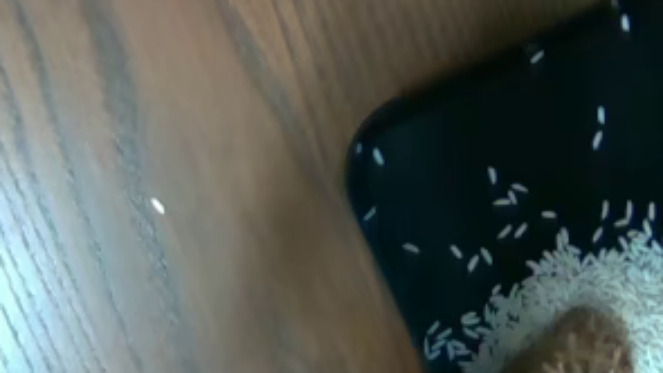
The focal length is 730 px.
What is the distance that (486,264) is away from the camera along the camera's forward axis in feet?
0.91

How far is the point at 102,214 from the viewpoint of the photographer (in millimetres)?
250

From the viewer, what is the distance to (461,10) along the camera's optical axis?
0.27 metres

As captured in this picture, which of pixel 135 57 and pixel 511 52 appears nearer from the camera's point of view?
pixel 135 57

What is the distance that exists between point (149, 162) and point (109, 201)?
19 millimetres

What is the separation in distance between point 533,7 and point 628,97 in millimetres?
50

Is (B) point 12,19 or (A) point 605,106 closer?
(B) point 12,19

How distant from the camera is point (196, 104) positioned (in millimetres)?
255

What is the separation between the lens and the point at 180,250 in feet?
0.84

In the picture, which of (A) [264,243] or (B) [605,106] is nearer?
(A) [264,243]

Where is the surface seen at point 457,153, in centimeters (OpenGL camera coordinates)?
(4.6, 1.2, -27.4)

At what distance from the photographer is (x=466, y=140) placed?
0.902 ft

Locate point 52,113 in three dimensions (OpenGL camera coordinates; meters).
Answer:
(-0.097, 0.025, -0.245)

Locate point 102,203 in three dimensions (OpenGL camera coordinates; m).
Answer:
(-0.080, -0.006, -0.249)

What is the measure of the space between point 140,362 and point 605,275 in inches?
6.94

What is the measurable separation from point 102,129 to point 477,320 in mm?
153

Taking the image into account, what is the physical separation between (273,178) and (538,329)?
114 millimetres

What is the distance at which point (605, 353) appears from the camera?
26.4 cm

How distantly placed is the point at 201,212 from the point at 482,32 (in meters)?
0.12

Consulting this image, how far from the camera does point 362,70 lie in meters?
0.27

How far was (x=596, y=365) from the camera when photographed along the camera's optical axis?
26.2 centimetres
